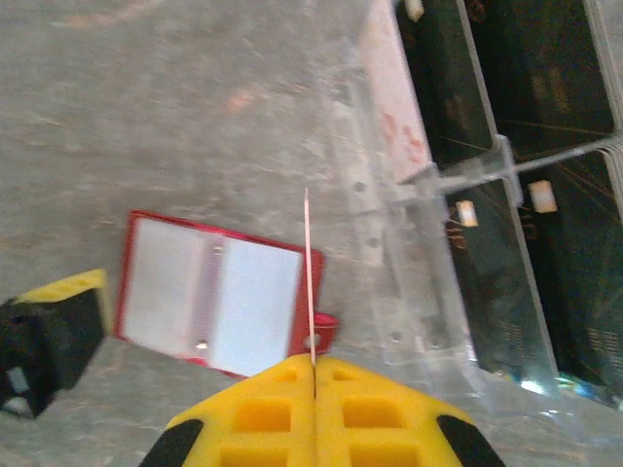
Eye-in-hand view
**Please report the distance between the lens and the point at (70, 304).
A: 5.0 inches
B: 7.8 inches**
B

**What is the distance between the point at (252, 224) and the point at (70, 304), measured point to point?
A: 4.7 inches
B: 9.1 inches**
A

**What's the camera's distance to the point at (462, 391)?
A: 14.6 inches
B: 9.2 inches**
B

**Which is farther away in this picture, the point at (359, 57) or the point at (108, 267)?
A: the point at (108, 267)
B: the point at (359, 57)**
A

**Depth comparison between the point at (393, 159) and the point at (164, 366): which is farther?
A: the point at (164, 366)
B: the point at (393, 159)**
A

